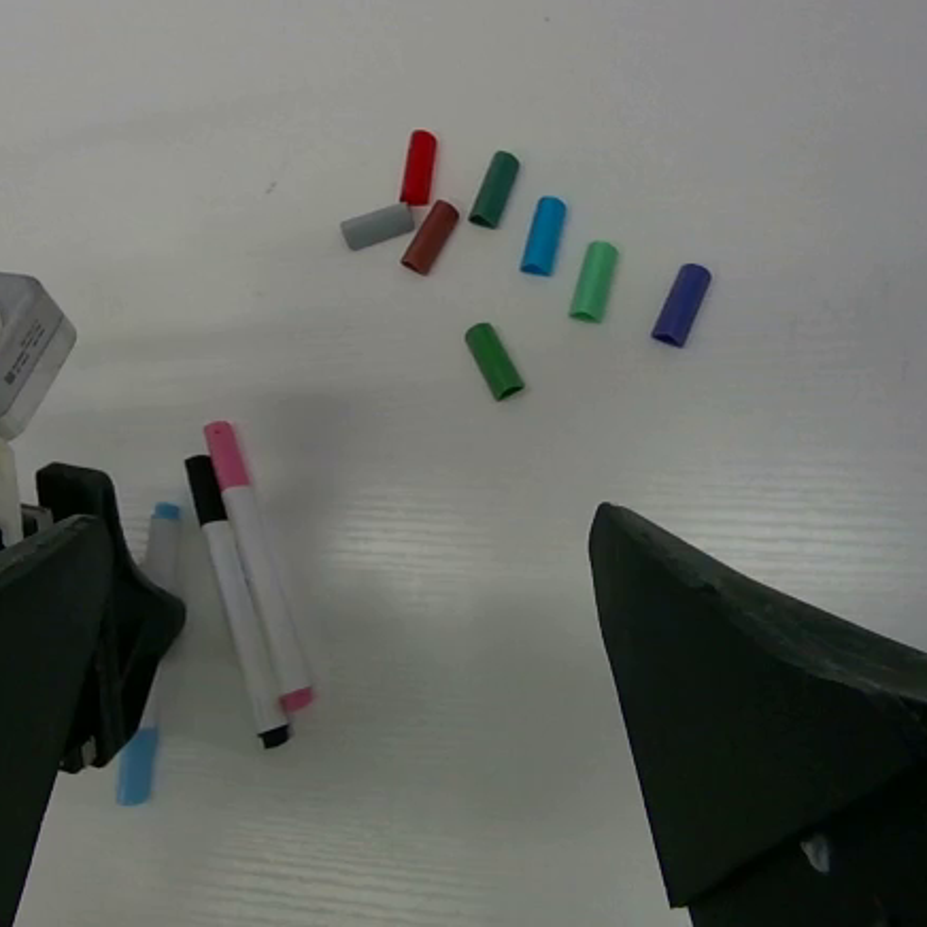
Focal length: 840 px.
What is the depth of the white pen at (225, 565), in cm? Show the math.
True size ≈ 12.1 cm
Edge pixels: (195, 458), (277, 744)
Apparent size = √((277 - 195)² + (744 - 458)²) = 298 px
Distance = focal length × true size / apparent size = 840 × 12.1 / 298 = 34.1 cm
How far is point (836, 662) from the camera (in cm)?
7.9
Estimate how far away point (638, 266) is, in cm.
33.1
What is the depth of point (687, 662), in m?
0.10
